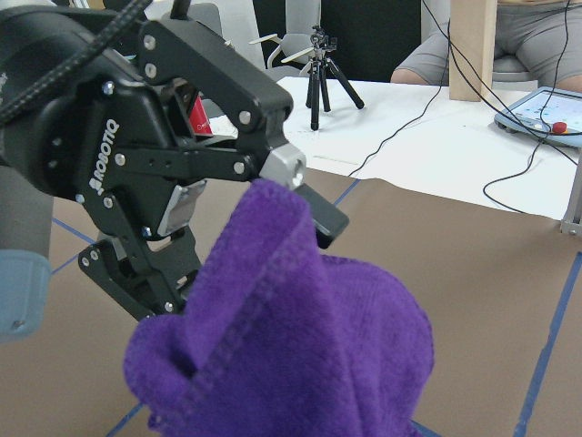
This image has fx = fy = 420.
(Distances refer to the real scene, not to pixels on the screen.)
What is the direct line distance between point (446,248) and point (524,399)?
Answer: About 25.1 centimeters, straight-line.
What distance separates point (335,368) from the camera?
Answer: 12.2 centimeters from the camera.
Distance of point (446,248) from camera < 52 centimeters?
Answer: No
